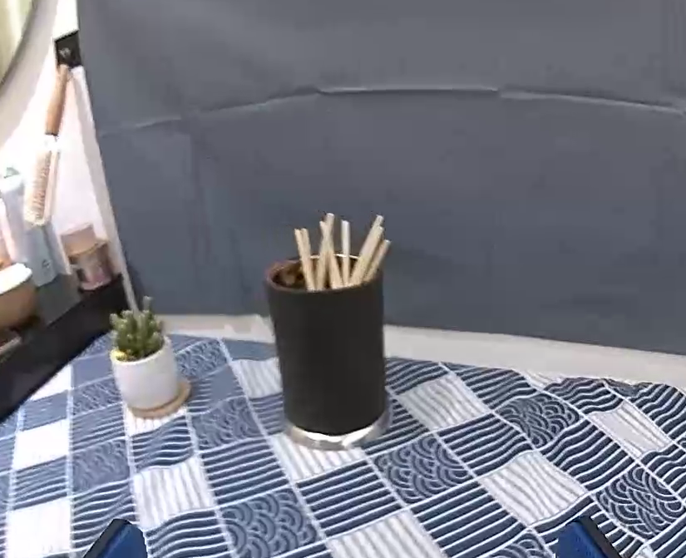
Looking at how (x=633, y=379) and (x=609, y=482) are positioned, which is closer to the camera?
(x=609, y=482)

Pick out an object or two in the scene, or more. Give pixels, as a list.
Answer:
- chopsticks (343, 252)

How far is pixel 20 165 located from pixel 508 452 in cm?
88.0

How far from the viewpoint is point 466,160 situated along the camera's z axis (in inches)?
22.48

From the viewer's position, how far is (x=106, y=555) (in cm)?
8.4

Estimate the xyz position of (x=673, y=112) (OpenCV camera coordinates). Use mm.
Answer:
(362, -206, 467)

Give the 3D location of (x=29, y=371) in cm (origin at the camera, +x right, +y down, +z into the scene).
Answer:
(-44.5, 11.1, 61.9)

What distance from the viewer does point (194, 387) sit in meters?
0.593

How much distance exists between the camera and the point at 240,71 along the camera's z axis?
612 millimetres

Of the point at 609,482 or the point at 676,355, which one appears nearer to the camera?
the point at 609,482

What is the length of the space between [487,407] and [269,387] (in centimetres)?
24.9

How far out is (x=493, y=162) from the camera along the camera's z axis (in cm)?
56.3

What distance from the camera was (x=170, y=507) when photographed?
409 mm

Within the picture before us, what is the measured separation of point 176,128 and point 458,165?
0.381 m

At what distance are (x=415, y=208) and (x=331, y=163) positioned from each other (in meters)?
0.116

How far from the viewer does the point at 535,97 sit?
0.518m

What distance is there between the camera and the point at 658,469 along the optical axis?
394 millimetres
